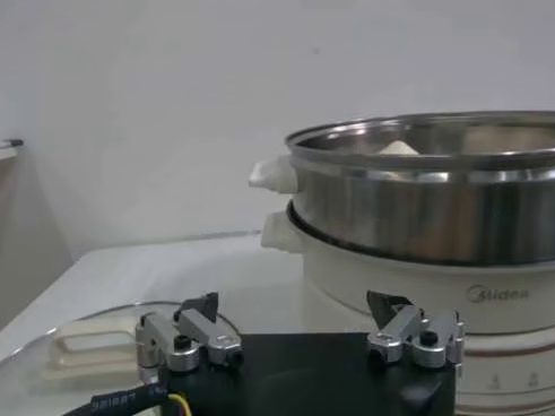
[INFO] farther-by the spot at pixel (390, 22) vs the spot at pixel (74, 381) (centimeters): 25
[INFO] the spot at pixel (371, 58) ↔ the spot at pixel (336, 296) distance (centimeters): 49
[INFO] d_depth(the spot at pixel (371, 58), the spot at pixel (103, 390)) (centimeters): 28
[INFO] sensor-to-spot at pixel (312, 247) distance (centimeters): 33
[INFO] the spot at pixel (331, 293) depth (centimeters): 33
